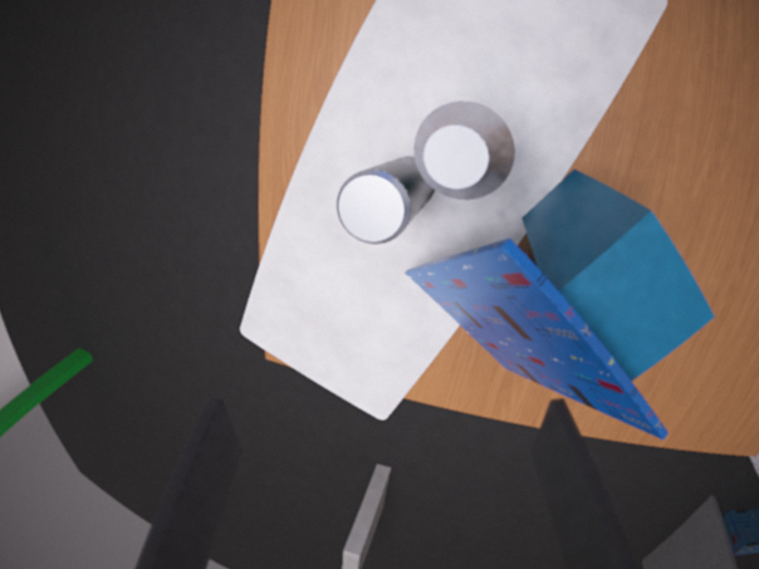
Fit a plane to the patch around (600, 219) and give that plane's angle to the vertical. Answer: 0 deg.
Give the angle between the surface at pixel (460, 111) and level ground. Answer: 64 deg.
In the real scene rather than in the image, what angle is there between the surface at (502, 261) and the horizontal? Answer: 57 deg.
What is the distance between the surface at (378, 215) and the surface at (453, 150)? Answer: 9 centimeters.
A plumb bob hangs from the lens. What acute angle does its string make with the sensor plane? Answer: 61 deg.
